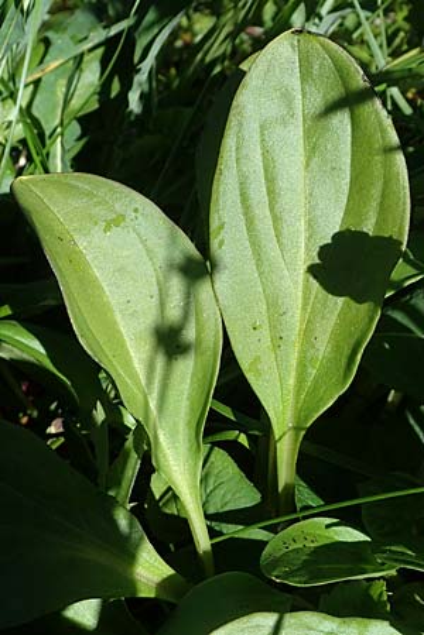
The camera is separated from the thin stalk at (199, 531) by 52.1 cm.
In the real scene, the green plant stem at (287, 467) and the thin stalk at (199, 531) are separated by 3.9 cm, point to point.
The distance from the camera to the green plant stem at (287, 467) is 53.9 cm.
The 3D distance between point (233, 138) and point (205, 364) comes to 7.4 cm.
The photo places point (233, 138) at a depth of 52.8 cm.
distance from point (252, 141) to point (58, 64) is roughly 20.3 cm
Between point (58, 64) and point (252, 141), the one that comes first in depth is point (252, 141).
